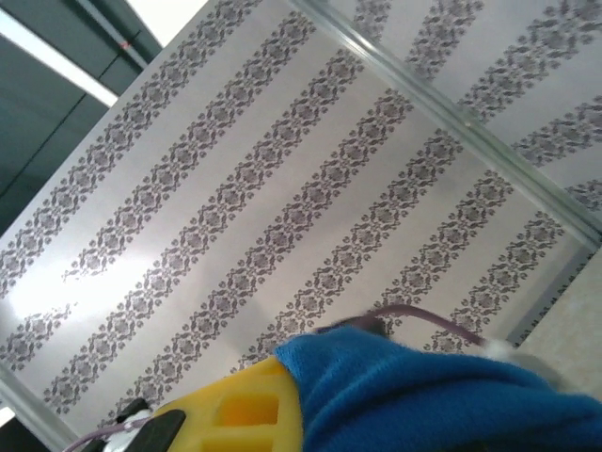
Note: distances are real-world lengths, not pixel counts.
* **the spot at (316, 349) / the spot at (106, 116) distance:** 868 millimeters.
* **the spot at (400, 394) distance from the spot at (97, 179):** 867 millimeters.
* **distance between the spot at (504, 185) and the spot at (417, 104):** 249 millimeters.
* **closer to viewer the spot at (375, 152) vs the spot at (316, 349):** The spot at (316, 349).
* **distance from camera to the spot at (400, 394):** 69 millimeters.
